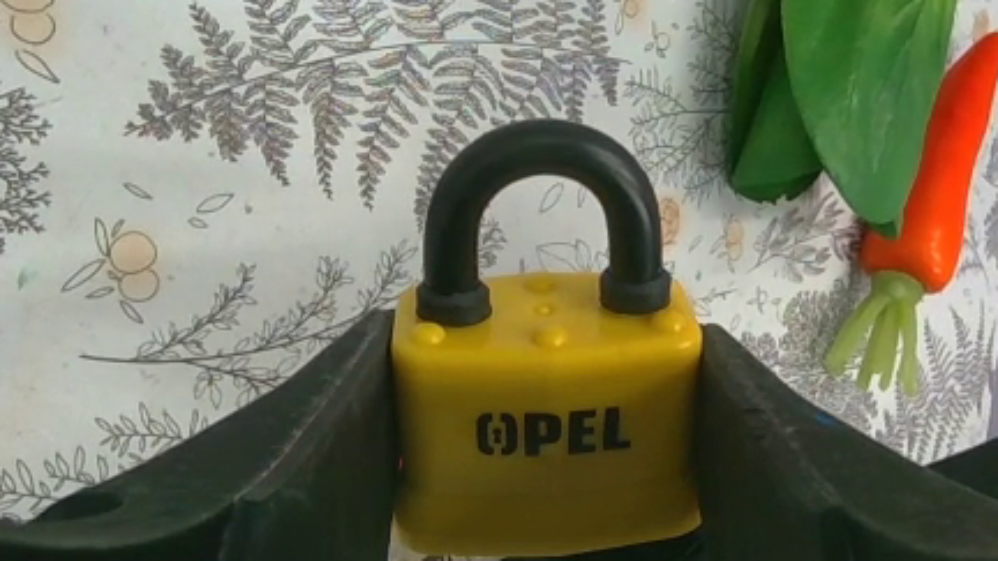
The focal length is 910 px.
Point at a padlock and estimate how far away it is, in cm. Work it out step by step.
Position in the image: (541, 382)
Endpoints: (393, 338), (701, 338)
Size in pixels = 701 - 393 = 308 px
Real size ≈ 4.2 cm
Depth = focal length * real size / size in pixels = 910 * 4.2 / 308 = 12.4 cm
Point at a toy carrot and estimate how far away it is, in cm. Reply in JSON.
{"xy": [915, 262], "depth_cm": 40.0}
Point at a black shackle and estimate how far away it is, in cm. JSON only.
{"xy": [541, 146], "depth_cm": 11.7}
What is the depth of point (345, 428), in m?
0.101
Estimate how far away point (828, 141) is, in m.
0.300
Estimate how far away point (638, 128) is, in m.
0.314
